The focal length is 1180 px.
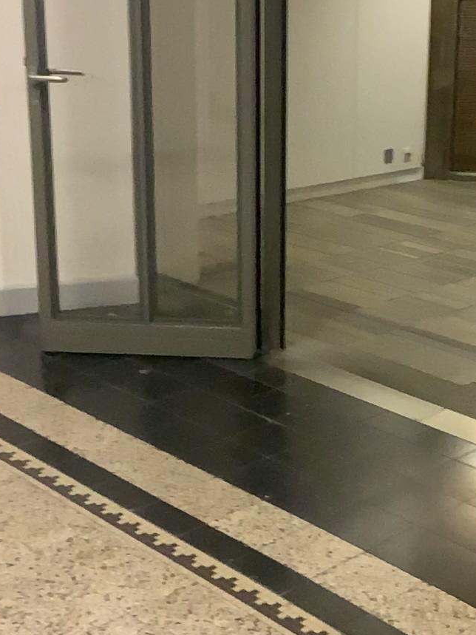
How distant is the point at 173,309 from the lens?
15.8 ft

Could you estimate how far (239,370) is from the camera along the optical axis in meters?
4.28

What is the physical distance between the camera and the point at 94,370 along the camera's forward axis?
14.1ft

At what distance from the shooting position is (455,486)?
11.1 ft

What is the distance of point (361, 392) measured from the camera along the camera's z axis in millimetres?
4068

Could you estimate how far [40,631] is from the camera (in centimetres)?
274

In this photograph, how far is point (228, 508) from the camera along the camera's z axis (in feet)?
10.8

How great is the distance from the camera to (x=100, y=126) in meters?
4.94

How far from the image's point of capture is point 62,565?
119 inches
